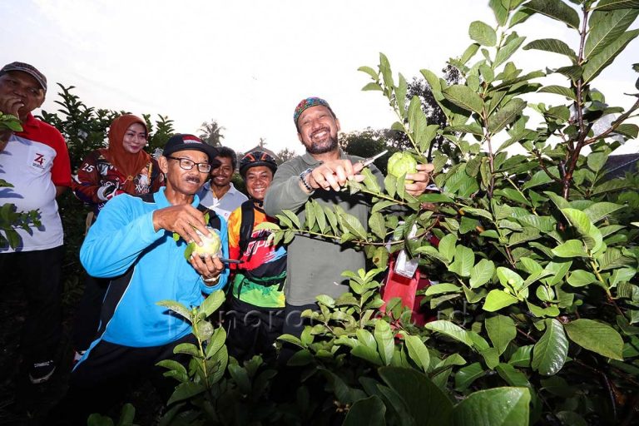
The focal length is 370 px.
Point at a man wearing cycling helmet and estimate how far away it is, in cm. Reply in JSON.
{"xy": [255, 269], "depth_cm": 182.3}
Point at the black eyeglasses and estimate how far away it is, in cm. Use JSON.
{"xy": [191, 164], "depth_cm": 143.4}
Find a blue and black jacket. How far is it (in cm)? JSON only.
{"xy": [143, 271], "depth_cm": 128.9}
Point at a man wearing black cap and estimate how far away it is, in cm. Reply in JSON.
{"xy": [148, 277], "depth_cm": 129.0}
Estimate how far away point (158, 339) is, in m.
1.296
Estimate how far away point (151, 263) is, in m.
1.299
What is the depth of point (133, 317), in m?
1.254
